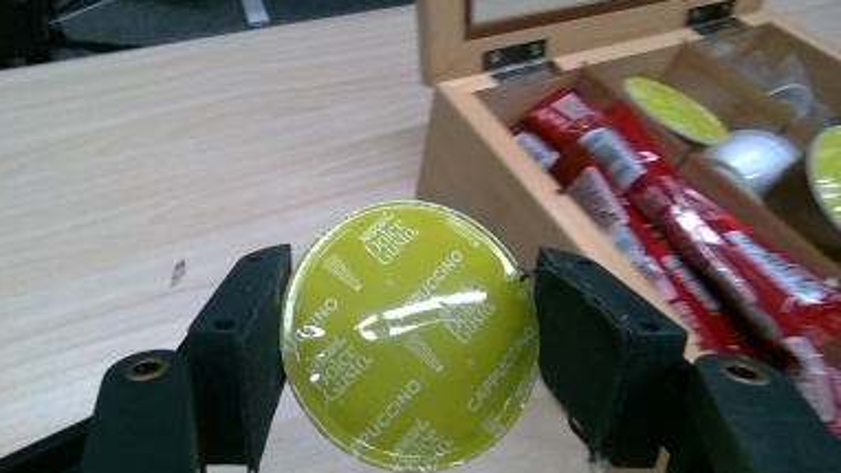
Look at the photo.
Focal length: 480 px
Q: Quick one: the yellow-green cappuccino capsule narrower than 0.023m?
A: No.
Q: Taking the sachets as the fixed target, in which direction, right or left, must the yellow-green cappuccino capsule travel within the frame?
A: Right.
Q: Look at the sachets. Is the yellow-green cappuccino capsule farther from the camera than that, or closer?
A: Closer.
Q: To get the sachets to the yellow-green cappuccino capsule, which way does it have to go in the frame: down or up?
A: Down.
